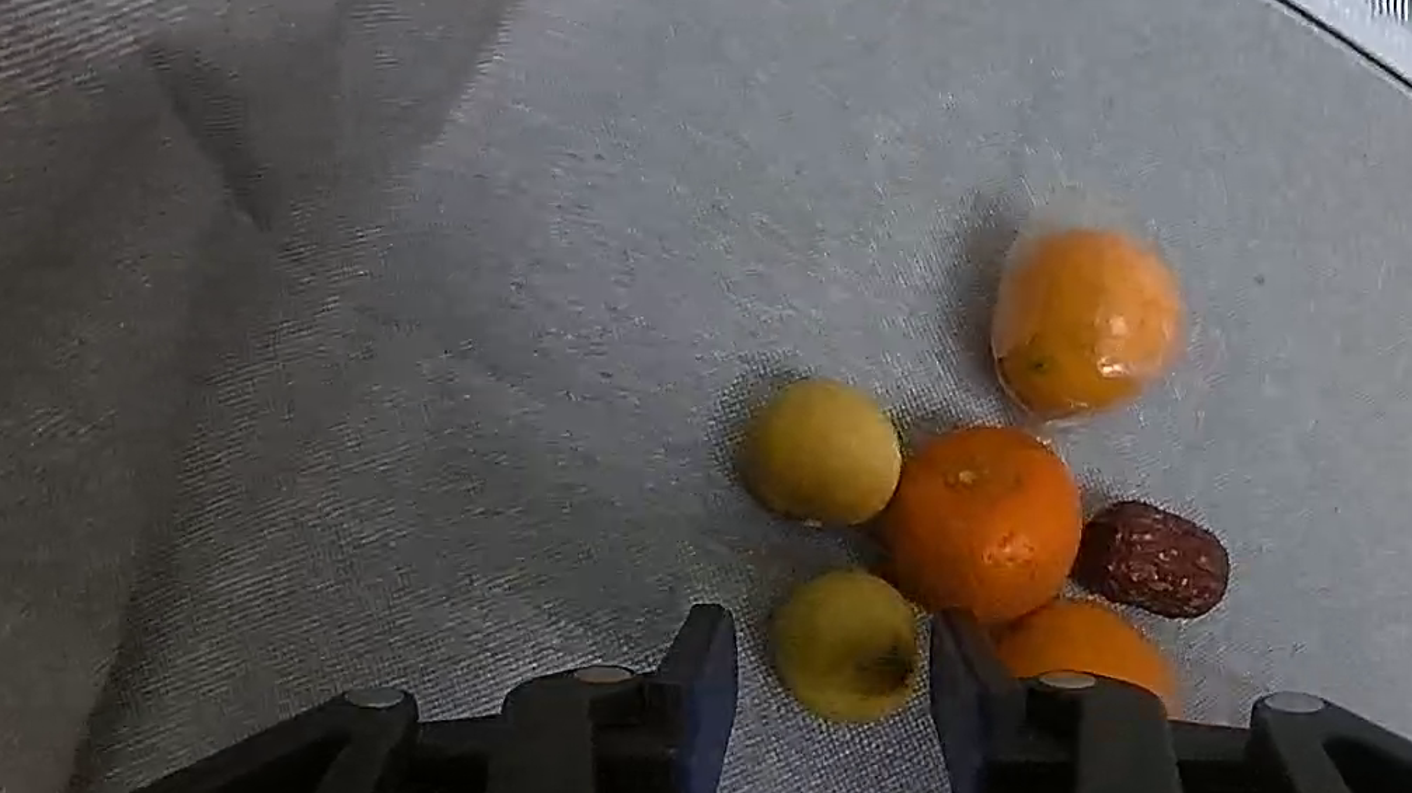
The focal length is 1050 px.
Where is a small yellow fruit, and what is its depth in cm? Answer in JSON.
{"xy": [818, 444], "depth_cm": 18.3}
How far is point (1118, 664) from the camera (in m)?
0.179
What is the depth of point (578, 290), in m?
0.203
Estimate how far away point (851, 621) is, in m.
0.175
